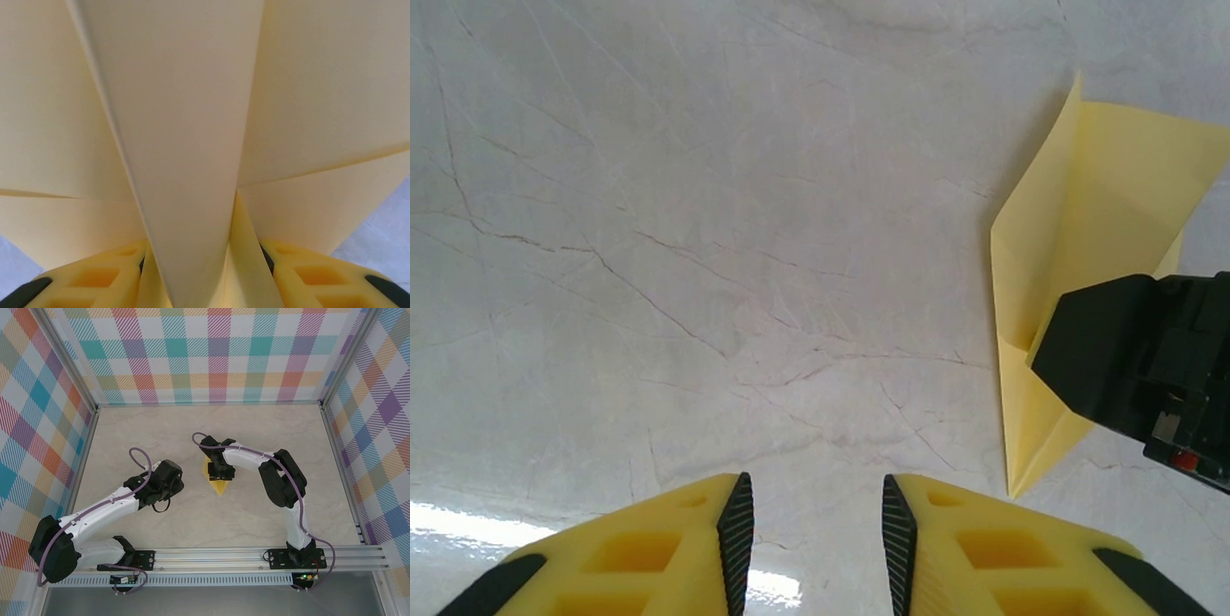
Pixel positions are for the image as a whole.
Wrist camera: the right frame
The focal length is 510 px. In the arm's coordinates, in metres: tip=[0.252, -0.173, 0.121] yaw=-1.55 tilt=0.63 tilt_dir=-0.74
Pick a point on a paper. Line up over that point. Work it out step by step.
Paper: pixel (1089, 207)
Going straight down, the gripper lands at: (687, 402)
Error right in the image ≈ 0.206 m
Error up in the image ≈ 0.086 m
Image right, in the arm's axes = (cos(yaw), sin(yaw)) = (cos(-1.55), sin(-1.55)) = (0.021, -1.000)
Image up, in the arm's axes = (-sin(yaw), cos(yaw)) = (1.000, 0.021)
Move = error right × image right + error up × image up = 0.206 × (0.021, -1.000) + 0.086 × (1.000, 0.021) = (0.090, -0.204) m
Goal = tip + move = (0.252, -0.173) + (0.090, -0.204) = (0.342, -0.377) m
Distance to move = √(0.090² + (-0.204)²) = 0.223 m
Lined up before the move (within 0.02 m)? 0.223 ≥ 0.02, so no
